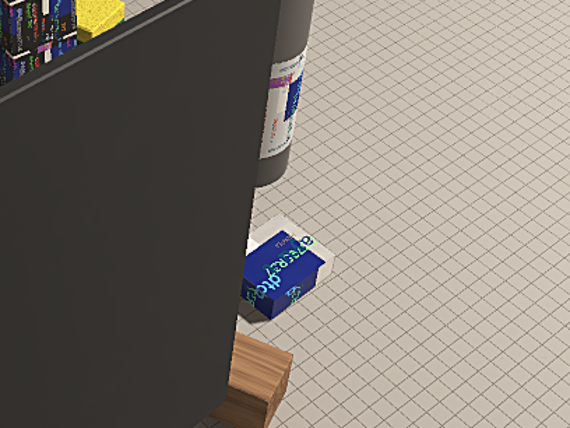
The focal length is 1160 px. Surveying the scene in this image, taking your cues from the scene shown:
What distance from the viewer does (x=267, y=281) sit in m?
1.031

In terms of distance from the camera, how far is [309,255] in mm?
1059

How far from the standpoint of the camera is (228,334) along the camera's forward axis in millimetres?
756

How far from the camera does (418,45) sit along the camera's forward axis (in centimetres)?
134.4

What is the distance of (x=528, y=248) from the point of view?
1.137 metres

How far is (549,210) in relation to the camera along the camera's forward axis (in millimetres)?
1177

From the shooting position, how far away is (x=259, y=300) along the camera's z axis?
1.032 m

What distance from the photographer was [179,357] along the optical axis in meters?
0.718

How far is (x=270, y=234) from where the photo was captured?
1072mm
